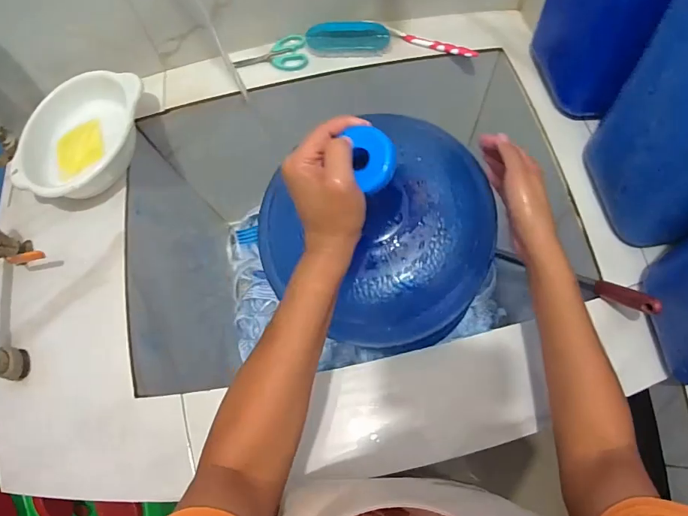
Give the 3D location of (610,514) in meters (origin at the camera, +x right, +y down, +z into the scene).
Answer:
(0.180, 0.183, 0.246)

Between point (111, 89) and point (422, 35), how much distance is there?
0.463m

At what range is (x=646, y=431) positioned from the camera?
53.9cm

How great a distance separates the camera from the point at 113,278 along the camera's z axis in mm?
558

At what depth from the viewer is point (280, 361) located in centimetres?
34.2

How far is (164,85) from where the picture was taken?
0.655m

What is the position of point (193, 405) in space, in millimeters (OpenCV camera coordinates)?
(-174, 172, 498)

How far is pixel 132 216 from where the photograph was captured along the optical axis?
604 mm

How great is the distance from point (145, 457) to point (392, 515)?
0.327 metres

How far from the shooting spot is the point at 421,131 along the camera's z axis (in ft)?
1.583

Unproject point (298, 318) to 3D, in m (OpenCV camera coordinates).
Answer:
(-0.035, 0.046, 0.351)

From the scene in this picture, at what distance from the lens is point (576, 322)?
0.368m

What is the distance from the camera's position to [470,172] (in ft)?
1.547

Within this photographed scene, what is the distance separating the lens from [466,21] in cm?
64.9

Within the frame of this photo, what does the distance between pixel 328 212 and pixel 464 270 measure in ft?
0.578
